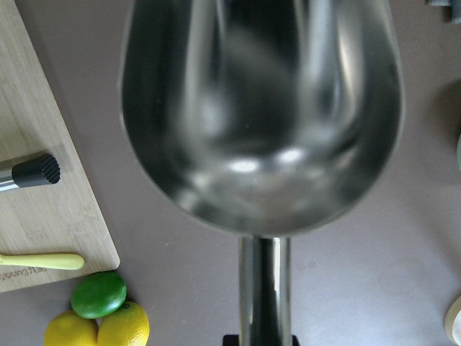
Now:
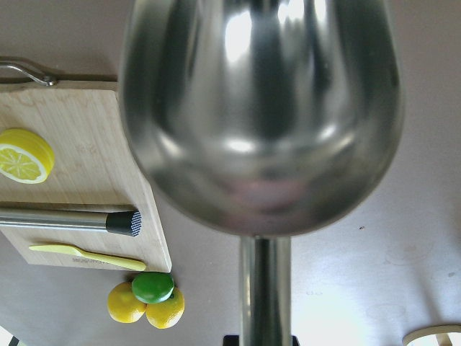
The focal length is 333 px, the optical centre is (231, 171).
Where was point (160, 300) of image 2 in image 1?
[110, 307]
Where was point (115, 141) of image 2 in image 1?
[8, 49]
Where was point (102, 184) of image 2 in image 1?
[5, 123]
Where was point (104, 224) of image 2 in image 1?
[10, 177]
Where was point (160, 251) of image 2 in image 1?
[96, 229]
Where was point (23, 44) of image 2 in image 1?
out of view
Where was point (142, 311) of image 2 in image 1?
[91, 343]
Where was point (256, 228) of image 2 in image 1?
moved
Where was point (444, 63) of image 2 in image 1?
out of view
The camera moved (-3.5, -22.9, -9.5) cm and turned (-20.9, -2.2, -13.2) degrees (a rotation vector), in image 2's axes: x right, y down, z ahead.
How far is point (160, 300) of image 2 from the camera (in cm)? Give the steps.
Same point in image 1: (110, 307)
Lens distortion: small
Without the rotation = (110, 307) rotated by (20.9, 2.2, 13.2) degrees = (119, 152)
Shift in y = 152 - 300 = -148 px
Pixels from centre = 152 - 171 = -19 px
Depth = (focal length · move down - pixels from centre · move ahead) / shift = (333 · (-22.9) - (-19) · (-9.5)) / (-148) = (-7625.7 - 180.5) / (-148) = -7806.2 / (-148) = 52.7 cm
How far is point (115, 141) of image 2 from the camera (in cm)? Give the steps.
Same point in image 1: (8, 49)
Lens distortion: small
Without the rotation = (8, 49) rotated by (20.9, 2.2, 13.2) degrees = (25, -177)
Shift in y = -177 - 141 = -318 px
Pixels from centre = -177 - 171 = -348 px
Depth = (focal length · move down - pixels from centre · move ahead) / shift = (333 · (-22.9) - (-348) · (-9.5)) / (-318) = (-7625.7 - 3306) / (-318) = -10931.7 / (-318) = 34.4 cm
